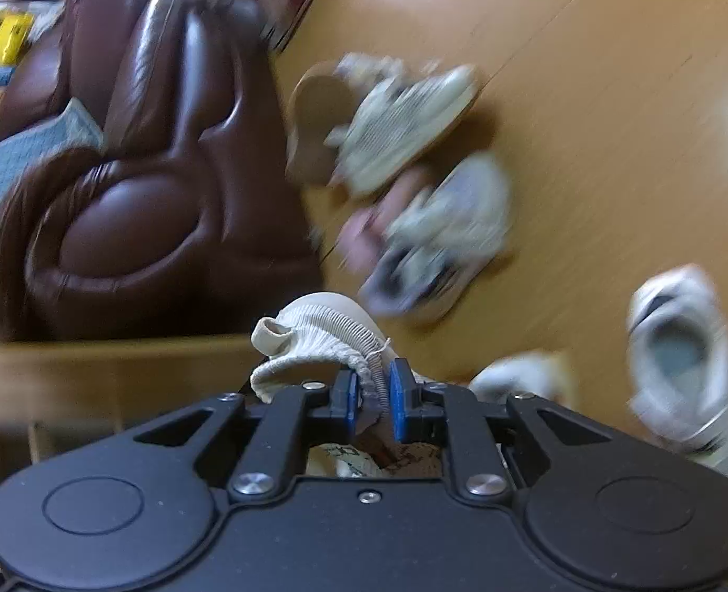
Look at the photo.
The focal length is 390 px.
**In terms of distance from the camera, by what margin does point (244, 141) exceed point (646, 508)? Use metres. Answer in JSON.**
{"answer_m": 0.52}

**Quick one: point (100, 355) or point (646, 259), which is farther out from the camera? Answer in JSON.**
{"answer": "point (100, 355)"}

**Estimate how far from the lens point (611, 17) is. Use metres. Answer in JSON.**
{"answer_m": 0.21}

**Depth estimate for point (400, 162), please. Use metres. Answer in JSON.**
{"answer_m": 0.33}

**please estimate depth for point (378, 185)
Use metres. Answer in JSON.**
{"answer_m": 0.35}

